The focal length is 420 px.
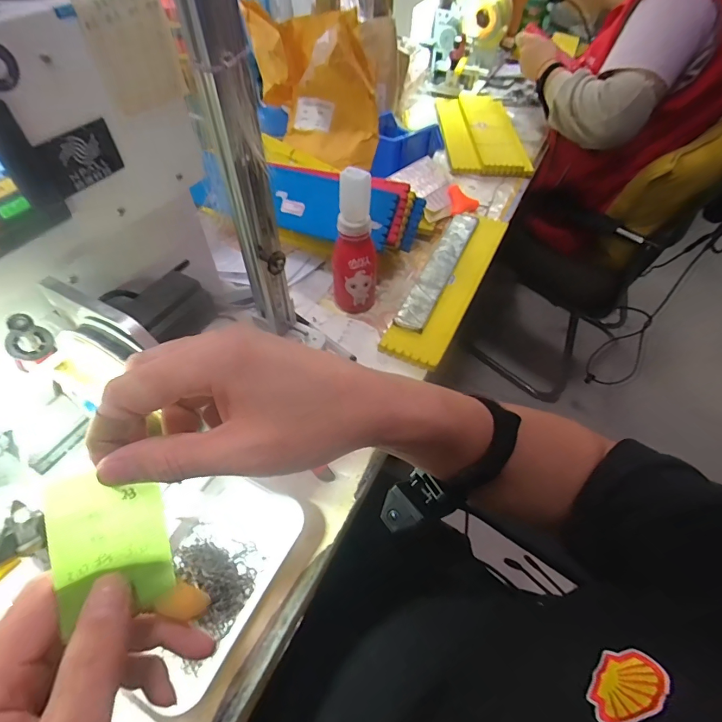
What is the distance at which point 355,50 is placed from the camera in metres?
0.56

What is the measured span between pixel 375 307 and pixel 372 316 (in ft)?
0.05

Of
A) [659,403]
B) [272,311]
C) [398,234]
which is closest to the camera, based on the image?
[272,311]

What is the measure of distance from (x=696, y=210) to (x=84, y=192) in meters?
0.76

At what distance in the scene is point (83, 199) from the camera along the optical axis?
322 mm

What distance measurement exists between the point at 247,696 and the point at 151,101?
0.48 metres

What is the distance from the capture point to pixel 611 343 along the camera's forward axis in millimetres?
993

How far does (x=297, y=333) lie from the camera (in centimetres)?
50.5

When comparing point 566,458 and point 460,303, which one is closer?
point 566,458

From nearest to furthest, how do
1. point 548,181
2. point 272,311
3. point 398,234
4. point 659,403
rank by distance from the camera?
point 272,311, point 398,234, point 548,181, point 659,403

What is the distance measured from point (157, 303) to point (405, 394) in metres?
0.30

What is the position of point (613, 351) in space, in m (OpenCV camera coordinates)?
(0.611, -0.023, 1.006)

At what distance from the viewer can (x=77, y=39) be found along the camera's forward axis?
0.920 feet

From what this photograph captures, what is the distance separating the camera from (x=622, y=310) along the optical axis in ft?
2.93

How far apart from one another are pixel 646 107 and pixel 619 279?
1.037 ft

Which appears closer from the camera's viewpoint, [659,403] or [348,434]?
[348,434]

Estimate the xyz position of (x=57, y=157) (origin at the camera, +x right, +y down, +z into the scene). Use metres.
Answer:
(-0.215, -0.145, 0.296)

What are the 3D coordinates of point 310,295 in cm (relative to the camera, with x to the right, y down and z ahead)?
(-7.0, -9.1, 57.6)

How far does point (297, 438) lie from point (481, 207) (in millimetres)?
583

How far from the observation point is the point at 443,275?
561 mm

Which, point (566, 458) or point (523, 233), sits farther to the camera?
point (523, 233)

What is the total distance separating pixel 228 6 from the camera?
0.27 m

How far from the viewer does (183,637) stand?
222 millimetres
